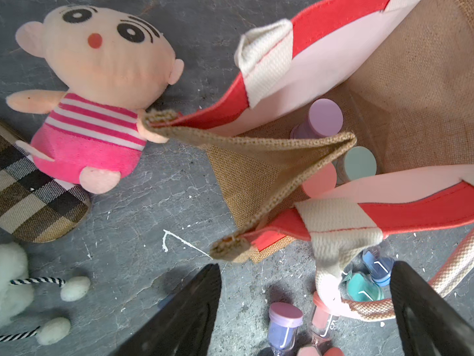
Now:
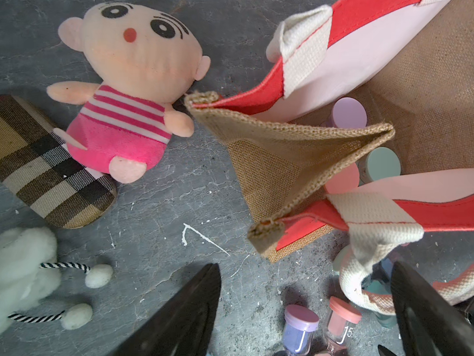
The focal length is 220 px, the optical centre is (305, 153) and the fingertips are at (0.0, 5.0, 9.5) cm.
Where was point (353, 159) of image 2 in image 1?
[320, 166]
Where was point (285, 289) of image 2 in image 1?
[269, 288]
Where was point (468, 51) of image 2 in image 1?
[435, 53]
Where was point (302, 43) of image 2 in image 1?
[262, 57]
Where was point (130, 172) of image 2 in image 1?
[103, 182]
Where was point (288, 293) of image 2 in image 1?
[273, 291]
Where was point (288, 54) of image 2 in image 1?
[248, 69]
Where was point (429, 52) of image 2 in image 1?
[400, 53]
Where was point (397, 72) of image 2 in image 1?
[372, 71]
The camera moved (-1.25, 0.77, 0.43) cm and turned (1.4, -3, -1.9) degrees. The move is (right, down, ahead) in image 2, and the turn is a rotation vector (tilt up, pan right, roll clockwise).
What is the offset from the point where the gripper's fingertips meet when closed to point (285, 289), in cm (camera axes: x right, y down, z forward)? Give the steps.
Same point in image 1: (269, 288)
Lens distortion: small
Corrected for the turn = (269, 288) rotated by (-1.4, 3, 1.9) degrees = (276, 293)
Parallax in x = 276 - 285 = -9 px, too small to triangulate
Estimated depth ≈ 29.6 cm
Right of the camera ≈ -2.8 cm
Down from the camera ≈ 17.1 cm
From the fingertips = (right, down, depth) - fingertips = (-2.8, 17.1, 29.6) - (0.0, 5.0, 9.5) = (-2.8, 12.1, 20.1) cm
Is that point where the fingertips would close? no
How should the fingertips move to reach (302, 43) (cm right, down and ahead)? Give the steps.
Same point in image 1: (262, 57)
Lens distortion: small
Corrected for the turn = (262, 57) rotated by (-1.4, 3, 1.9) degrees = (277, 63)
Parallax in x = 277 - 302 = -25 px
Pixels from centre = 277 - 305 = -28 px
Depth = (focal length · move right - pixels from centre · move ahead) / parallax = (220 · (-1.25) - (-28) · 0.43) / (-25) = (-275 - (-12.04)) / (-25) = -262.96 / (-25) = 10.5 cm
Right of the camera ≈ -0.2 cm
Down from the camera ≈ -4.9 cm
From the fingertips = (right, down, depth) - fingertips = (-0.2, -4.9, 10.5) - (0.0, 5.0, 9.5) = (-0.2, -9.9, 1.0) cm
Is that point where the fingertips would close? no
